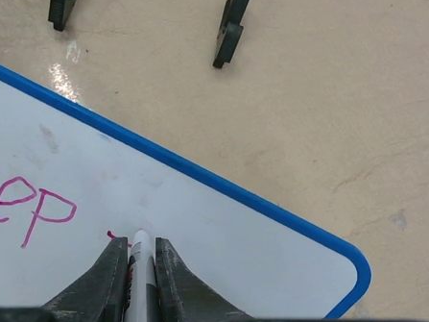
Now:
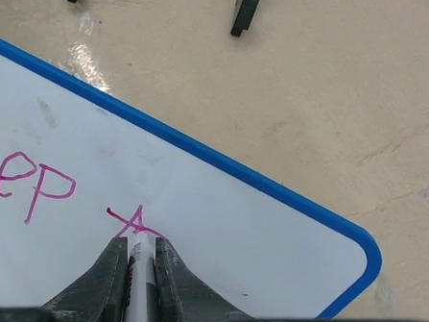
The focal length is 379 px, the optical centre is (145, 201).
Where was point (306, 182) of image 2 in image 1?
[286, 208]
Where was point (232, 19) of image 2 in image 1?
[214, 52]
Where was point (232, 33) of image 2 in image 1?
[214, 65]
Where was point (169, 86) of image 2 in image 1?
[154, 114]
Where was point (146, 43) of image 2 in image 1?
[132, 73]
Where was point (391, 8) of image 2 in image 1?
[358, 46]
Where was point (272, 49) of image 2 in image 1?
[251, 81]
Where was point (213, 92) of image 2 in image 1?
[197, 121]
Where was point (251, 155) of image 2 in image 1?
[235, 182]
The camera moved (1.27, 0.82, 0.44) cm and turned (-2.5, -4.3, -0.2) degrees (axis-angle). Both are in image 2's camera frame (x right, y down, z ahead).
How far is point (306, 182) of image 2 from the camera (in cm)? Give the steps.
Match in image 1: (286, 208)
Lens distortion: small
Without the rotation = (286, 208) rotated by (2.5, 4.3, 0.2) degrees = (319, 192)
Shift in x = 319 − 306 = 13 px
Pixels from centre = 319 − 145 = 174 px
Depth = (focal length × move right − pixels from centre × move ahead) / shift = (379 × 1.27 − 174 × 0.44) / 13 = (481.33 − 76.56) / 13 = 404.77 / 13 = 31.1 cm
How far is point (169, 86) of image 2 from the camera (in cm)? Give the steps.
Match in image 1: (154, 114)
Lens distortion: small
Without the rotation = (154, 114) rotated by (2.5, 4.3, 0.2) degrees = (183, 96)
Shift in x = 183 − 169 = 14 px
Pixels from centre = 183 − 145 = 38 px
Depth = (focal length × move right − pixels from centre × move ahead) / shift = (379 × 1.27 − 38 × 0.44) / 14 = (481.33 − 16.72) / 14 = 464.61 / 14 = 33.2 cm
